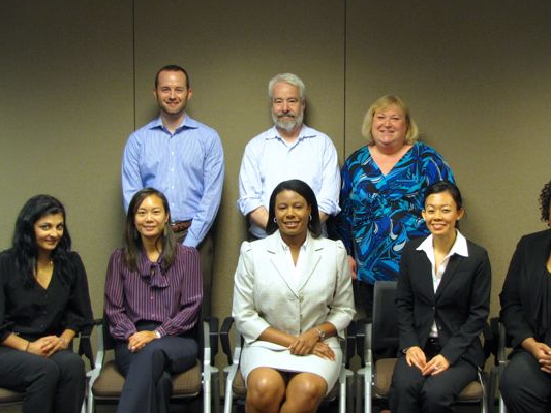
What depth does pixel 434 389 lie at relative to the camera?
3322 millimetres

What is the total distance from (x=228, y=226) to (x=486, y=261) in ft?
6.36

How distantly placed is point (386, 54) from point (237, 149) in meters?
1.14

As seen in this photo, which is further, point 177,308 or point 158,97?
point 158,97

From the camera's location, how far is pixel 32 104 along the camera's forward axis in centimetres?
498

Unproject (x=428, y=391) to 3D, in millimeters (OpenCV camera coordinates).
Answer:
(673, 816, 3323)

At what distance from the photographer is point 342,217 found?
453 cm

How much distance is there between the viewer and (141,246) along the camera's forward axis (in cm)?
392

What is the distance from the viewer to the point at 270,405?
133 inches

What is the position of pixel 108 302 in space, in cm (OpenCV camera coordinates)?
(-84, 48, 384)

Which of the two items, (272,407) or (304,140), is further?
(304,140)

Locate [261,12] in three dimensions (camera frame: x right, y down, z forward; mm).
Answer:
(-93, -1248, 4889)

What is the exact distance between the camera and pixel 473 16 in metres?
4.80

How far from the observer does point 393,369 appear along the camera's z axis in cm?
363

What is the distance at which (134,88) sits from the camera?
4.97 meters

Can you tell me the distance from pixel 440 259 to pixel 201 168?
1.63 metres

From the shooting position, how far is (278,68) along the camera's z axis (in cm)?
491

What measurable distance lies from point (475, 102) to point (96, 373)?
285 centimetres

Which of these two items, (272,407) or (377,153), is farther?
(377,153)

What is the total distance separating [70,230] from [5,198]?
1.54ft

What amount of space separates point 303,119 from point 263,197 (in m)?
0.69
